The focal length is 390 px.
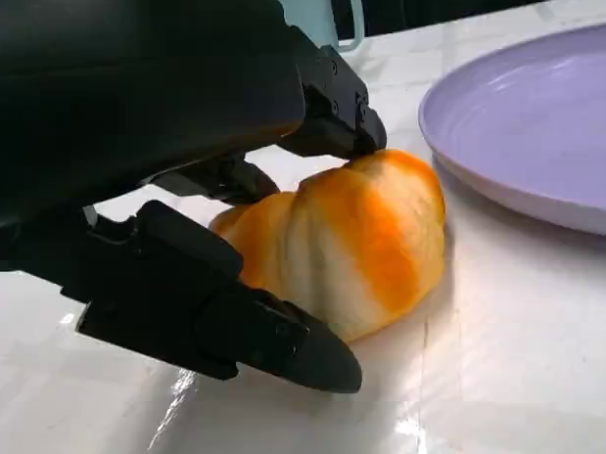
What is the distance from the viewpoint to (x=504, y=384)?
0.378 ft

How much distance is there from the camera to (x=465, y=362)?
124mm

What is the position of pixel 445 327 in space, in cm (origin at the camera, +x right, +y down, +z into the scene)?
(5.1, 3.6, 13.7)

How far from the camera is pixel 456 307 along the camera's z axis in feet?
0.464

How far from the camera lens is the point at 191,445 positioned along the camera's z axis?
130 mm

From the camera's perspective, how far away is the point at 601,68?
0.766 ft

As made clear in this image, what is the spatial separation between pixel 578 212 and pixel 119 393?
0.611ft

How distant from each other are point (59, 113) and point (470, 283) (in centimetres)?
14.2

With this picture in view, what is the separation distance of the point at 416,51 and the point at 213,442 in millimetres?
391

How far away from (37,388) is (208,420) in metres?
0.092

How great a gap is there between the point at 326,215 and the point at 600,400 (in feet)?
0.312

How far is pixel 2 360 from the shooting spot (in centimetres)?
19.4

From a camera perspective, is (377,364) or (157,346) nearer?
(157,346)

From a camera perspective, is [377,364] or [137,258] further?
[377,364]

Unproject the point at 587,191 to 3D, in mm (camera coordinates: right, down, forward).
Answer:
(126, -16, 166)

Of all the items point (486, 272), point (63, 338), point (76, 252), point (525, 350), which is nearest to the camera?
point (76, 252)

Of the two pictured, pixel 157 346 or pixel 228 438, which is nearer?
pixel 157 346

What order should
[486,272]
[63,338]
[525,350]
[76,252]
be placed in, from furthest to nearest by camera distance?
[63,338] > [486,272] > [525,350] > [76,252]

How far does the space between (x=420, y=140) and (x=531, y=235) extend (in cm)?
10.8

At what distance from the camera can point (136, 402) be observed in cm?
15.1

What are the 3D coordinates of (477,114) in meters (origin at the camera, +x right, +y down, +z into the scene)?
(0.107, -0.069, 0.234)

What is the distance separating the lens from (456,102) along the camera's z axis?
9.34 inches

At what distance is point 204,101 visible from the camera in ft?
0.223
